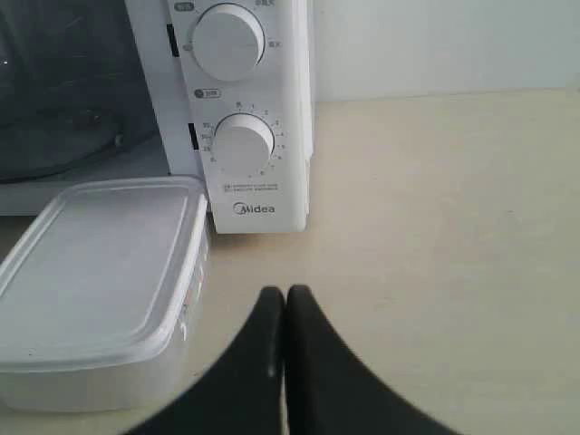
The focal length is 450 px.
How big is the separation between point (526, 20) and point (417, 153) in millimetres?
240

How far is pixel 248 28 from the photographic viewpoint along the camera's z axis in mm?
278

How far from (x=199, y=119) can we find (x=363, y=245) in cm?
17.7

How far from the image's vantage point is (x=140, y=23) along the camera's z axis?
0.322 m

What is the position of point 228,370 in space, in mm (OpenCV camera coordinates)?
(-10, 30, 77)

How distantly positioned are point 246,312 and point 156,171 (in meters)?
0.174

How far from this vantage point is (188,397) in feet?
0.226

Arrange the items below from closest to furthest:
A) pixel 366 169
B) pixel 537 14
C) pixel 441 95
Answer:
pixel 366 169, pixel 537 14, pixel 441 95

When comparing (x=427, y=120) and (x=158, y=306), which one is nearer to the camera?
(x=158, y=306)

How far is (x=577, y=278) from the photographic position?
1.119 ft

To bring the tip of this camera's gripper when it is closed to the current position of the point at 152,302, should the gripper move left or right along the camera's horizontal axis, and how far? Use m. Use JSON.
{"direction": "left", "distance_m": 0.084}

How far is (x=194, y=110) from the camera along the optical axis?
1.070ft

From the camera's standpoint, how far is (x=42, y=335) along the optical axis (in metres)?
0.266

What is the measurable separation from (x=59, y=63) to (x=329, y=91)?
359 mm

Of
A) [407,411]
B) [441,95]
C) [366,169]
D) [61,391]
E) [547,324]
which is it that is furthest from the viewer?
[441,95]

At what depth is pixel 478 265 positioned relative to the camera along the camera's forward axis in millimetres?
362

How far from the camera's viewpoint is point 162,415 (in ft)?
0.208

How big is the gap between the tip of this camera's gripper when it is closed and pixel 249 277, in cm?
25.8

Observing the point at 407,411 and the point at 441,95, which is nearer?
the point at 407,411

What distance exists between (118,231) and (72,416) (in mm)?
126

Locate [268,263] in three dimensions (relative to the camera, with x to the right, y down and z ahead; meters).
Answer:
(-0.017, 0.056, 0.386)

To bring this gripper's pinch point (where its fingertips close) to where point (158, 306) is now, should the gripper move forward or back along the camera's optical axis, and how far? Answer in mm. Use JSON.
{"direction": "forward", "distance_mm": 157}

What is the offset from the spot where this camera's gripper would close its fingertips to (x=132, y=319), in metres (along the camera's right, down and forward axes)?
(-0.093, 0.041, 0.150)

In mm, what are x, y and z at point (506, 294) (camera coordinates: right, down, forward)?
(162, 72, 335)

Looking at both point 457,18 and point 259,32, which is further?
point 457,18

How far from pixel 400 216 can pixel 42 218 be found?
1.015 ft

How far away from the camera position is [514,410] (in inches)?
10.38
